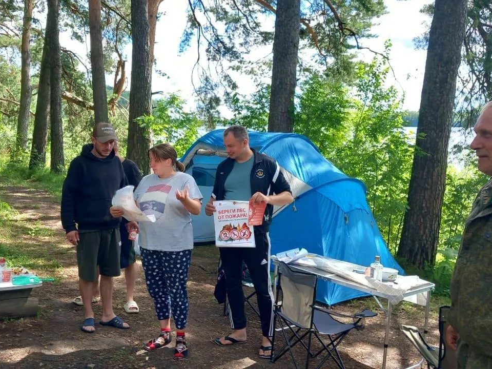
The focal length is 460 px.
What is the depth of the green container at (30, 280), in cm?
397.7
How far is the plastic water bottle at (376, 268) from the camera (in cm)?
373.6
